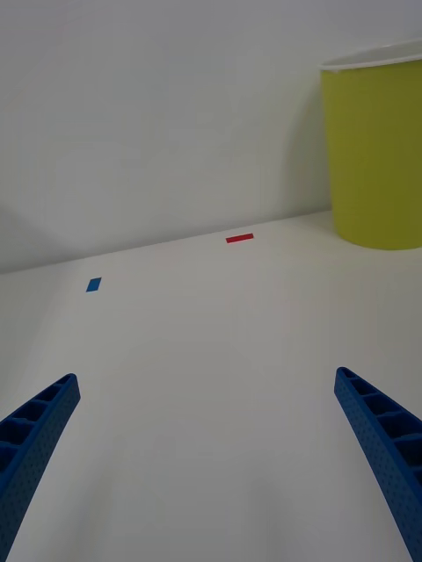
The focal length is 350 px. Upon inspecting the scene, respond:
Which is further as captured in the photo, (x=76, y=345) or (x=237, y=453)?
(x=76, y=345)

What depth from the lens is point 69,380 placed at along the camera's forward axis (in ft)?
0.51

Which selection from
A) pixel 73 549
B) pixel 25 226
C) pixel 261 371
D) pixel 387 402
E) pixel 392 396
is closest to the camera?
pixel 387 402

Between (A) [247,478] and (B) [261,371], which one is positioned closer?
(A) [247,478]

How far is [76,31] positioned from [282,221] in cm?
41.7

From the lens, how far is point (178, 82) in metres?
0.50

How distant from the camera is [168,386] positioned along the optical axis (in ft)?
1.11

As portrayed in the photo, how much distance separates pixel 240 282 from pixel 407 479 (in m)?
0.38

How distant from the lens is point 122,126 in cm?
52.4

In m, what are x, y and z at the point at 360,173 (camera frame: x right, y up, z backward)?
(0.185, 0.135, -0.424)

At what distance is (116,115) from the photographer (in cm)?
51.5

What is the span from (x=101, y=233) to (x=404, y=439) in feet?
1.92

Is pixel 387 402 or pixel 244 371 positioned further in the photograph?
pixel 244 371

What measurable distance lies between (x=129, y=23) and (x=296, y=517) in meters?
0.58

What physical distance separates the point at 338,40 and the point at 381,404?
0.54 meters

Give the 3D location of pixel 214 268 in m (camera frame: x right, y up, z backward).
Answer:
(0.006, 0.022, -0.516)

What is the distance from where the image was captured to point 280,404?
0.30 meters

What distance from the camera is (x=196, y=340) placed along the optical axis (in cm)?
38.9

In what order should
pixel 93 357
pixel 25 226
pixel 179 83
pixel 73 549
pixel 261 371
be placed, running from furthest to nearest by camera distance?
pixel 25 226, pixel 179 83, pixel 93 357, pixel 261 371, pixel 73 549

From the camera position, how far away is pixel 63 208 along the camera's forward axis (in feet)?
1.93

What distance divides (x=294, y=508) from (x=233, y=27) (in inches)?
21.90

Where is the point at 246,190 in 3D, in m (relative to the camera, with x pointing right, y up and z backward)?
(0.064, 0.160, -0.595)

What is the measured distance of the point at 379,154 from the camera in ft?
1.30
